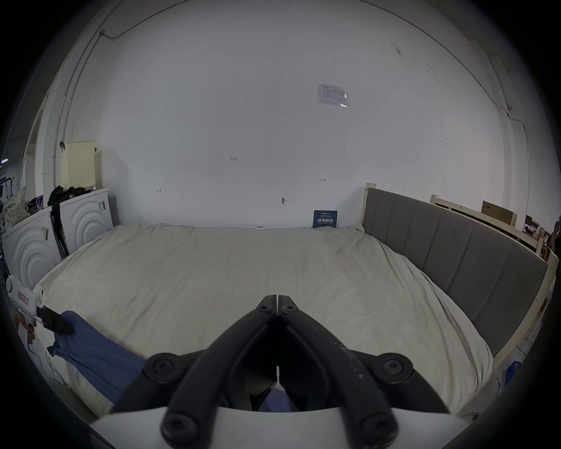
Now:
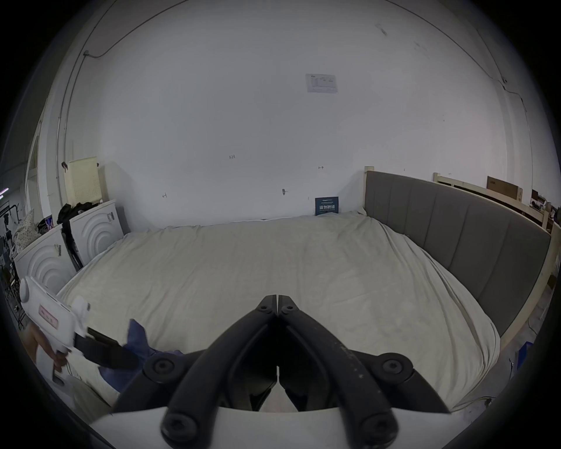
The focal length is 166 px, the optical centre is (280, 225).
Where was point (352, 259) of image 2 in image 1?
[352, 277]
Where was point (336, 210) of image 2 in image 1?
[333, 225]
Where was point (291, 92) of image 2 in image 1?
[302, 100]
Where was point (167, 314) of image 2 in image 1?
[155, 322]
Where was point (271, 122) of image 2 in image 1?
[278, 129]
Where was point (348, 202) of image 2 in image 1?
[346, 217]
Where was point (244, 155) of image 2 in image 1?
[246, 159]
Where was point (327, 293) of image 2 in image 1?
[328, 311]
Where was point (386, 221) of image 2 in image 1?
[384, 240]
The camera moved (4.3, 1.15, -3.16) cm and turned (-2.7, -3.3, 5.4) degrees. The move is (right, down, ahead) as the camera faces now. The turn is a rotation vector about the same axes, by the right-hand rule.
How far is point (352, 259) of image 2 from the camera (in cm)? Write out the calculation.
Match in image 1: (352, 277)
Lens distortion: too large to triangulate
Depth by eye ≈ 58.4 cm
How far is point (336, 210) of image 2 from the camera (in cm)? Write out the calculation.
Match in image 1: (333, 225)
Lens distortion: small
Corrected for the turn = (333, 225) rotated by (2.7, 3.3, -5.4) degrees = (343, 212)
Disparity in x = 343 - 336 = 7 px, too small to triangulate
Depth by eye ≈ 120.0 cm
